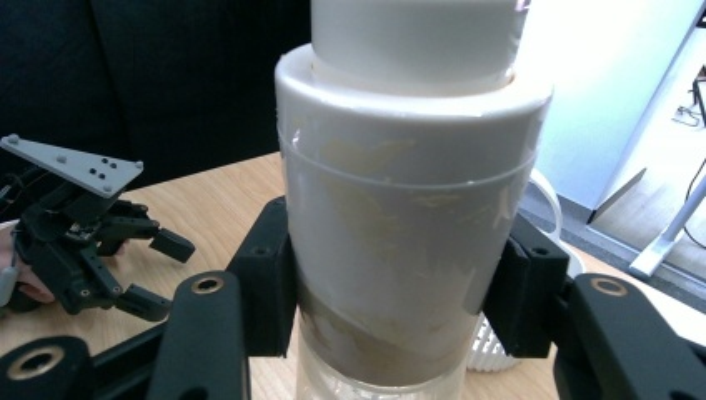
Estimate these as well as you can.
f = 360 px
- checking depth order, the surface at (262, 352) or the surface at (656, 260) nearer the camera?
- the surface at (262, 352)
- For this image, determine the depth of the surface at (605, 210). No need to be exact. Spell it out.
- one hundred seventy-five centimetres
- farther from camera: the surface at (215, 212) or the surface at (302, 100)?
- the surface at (215, 212)
